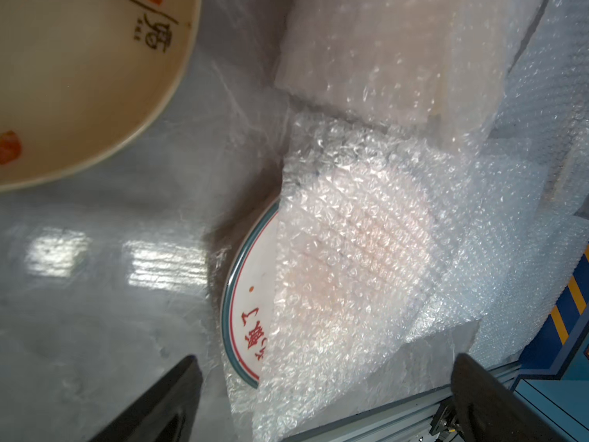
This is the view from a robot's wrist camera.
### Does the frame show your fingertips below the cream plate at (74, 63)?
Yes.

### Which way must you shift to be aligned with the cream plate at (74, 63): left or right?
left

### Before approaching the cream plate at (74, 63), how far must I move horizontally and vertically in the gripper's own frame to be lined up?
Move 91 mm left and 93 mm up.

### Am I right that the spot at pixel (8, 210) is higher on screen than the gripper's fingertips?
Yes.

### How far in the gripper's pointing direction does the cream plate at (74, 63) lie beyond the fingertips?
45 mm along the approach axis.

